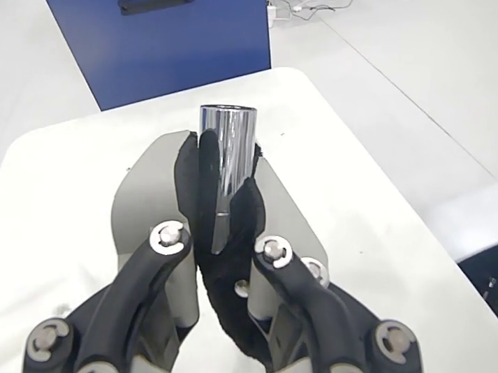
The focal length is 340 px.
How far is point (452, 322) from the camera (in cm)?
31.2
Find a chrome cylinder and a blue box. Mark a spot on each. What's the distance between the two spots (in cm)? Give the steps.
Chrome cylinder: at (228, 126), depth ≈ 11.2 cm
Blue box: at (163, 6), depth ≈ 60.9 cm
Difference across the image ≈ 30.5 cm
Depth difference = 60.9 − 11.2 = 49.7 cm
Straight-line distance = √(difference across the image² + depth difference²) = √(30.5² + 49.7²) = 58.3 cm
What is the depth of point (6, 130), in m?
1.81
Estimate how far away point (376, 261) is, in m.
0.37
